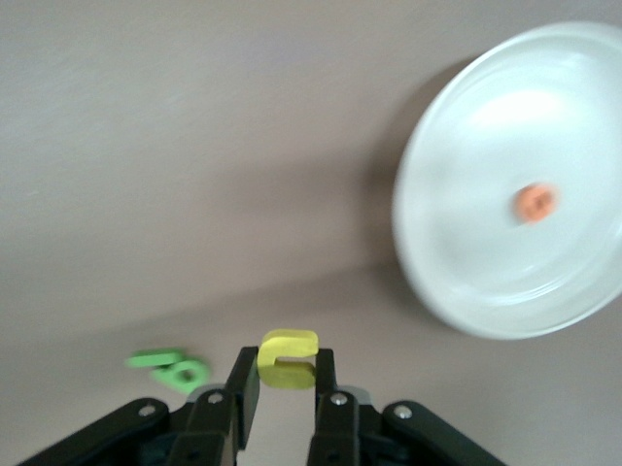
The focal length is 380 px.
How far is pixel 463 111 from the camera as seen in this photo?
0.770ft

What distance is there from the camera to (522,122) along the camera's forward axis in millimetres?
245

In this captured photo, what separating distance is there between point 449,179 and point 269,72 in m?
0.132

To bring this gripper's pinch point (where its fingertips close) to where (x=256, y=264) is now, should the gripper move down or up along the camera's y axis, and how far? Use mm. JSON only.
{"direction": "up", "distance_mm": 40}

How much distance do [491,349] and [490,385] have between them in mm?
33

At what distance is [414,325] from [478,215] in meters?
0.092

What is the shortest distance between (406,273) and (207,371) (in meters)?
0.157

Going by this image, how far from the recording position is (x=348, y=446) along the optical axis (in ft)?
0.296

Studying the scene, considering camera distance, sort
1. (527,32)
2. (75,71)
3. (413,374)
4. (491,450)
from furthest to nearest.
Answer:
(491,450) → (413,374) → (527,32) → (75,71)

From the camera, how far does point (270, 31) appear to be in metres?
0.217

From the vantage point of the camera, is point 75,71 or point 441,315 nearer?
point 75,71

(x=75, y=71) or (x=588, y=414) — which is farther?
(x=588, y=414)

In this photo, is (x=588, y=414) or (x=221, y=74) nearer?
(x=221, y=74)

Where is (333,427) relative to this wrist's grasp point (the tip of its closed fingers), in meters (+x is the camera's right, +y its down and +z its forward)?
(0.016, -0.007, -0.061)

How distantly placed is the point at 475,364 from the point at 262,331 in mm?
170

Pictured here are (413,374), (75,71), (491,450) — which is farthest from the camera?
(491,450)

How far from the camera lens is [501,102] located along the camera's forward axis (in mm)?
239

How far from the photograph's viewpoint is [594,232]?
0.890ft

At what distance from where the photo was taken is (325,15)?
0.716 ft

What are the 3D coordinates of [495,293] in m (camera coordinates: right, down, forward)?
(0.132, 0.043, 0.272)

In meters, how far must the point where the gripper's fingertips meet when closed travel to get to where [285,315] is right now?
0.099

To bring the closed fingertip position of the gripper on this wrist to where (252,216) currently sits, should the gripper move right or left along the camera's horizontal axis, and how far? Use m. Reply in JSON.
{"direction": "left", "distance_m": 0.029}

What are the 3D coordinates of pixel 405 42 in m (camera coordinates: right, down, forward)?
(0.056, -0.117, 0.228)

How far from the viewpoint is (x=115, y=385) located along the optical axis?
0.850 feet

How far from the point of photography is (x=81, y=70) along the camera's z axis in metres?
0.209

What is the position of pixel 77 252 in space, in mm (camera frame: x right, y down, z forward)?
(-148, 12, 234)

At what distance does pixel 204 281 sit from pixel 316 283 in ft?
0.246
